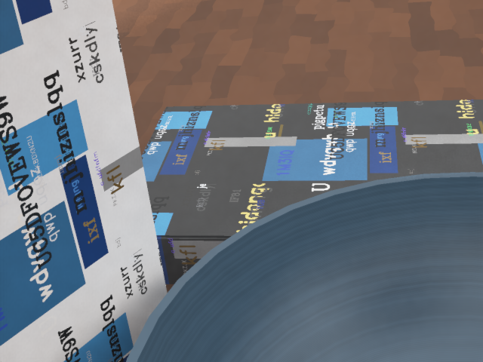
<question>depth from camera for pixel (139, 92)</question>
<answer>51.0 cm</answer>
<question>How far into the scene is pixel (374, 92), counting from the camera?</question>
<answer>47.6 cm</answer>
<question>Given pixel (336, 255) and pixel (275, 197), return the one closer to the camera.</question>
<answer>Pixel (336, 255)</answer>
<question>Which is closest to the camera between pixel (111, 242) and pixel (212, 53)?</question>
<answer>Pixel (111, 242)</answer>
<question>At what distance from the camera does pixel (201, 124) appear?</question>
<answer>40.4 cm</answer>
